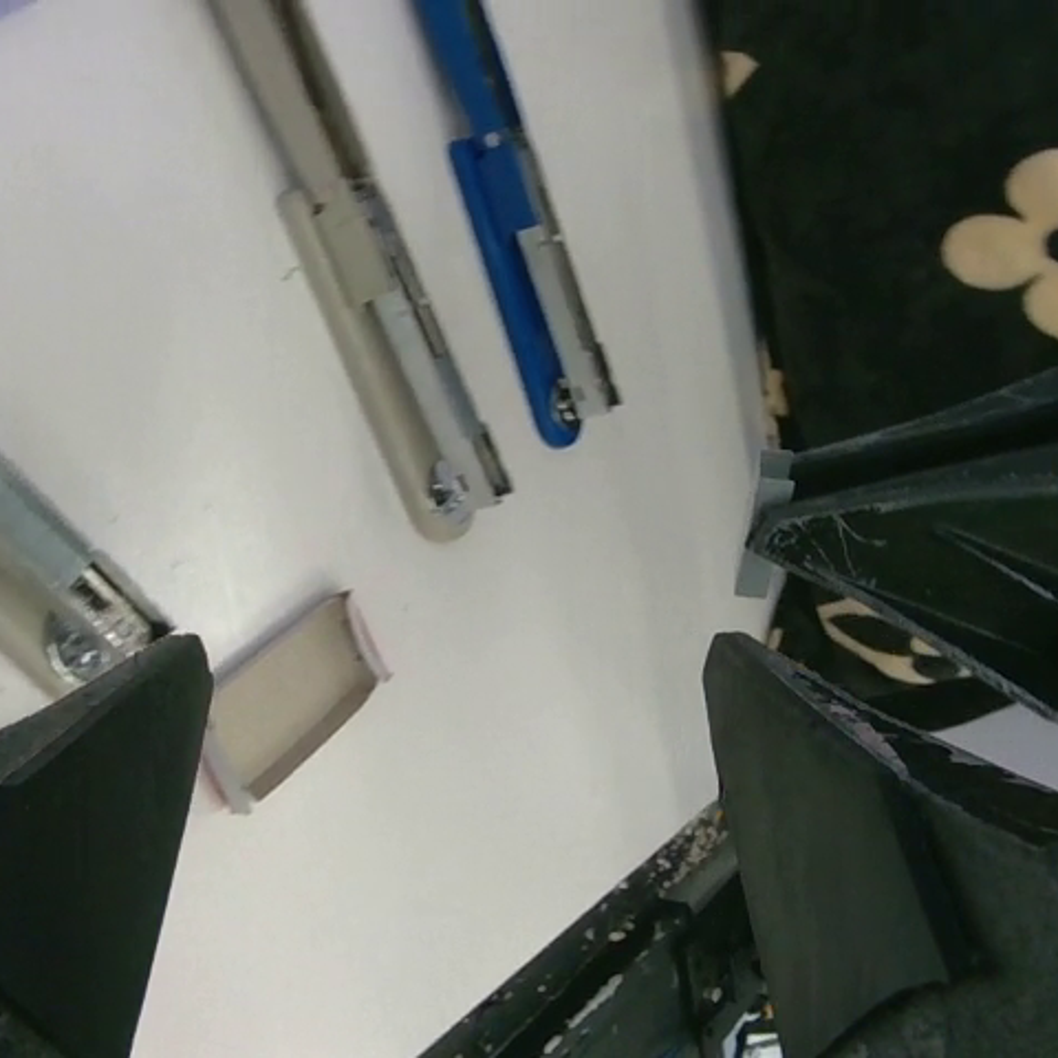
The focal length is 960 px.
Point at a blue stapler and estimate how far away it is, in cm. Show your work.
Pixel: (558, 353)
Edge pixels: (475, 228), (550, 203)
Apparent size = √((550 − 475)² + (228 − 203)²) = 79 px
Real size ≈ 3.6 cm
Depth = focal length × real size ÷ apparent size = 960 × 3.6 ÷ 79 = 43.7 cm
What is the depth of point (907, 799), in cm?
8.3
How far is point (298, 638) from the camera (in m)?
0.34
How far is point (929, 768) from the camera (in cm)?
9.0
